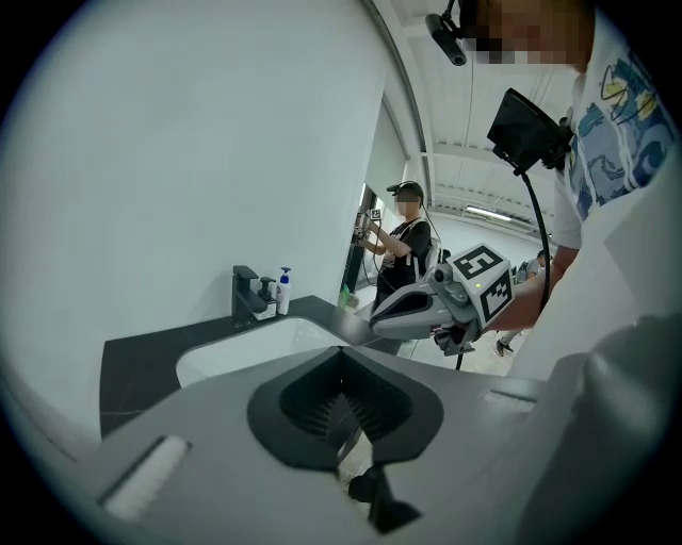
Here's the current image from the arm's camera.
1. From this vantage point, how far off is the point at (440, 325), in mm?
180 mm
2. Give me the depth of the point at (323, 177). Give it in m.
0.660 m
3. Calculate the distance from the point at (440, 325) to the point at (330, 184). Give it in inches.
29.2 in
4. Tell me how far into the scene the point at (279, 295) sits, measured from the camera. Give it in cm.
56.4 cm
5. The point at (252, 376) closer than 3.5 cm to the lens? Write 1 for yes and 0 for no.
0
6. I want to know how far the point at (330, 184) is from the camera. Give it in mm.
715 mm
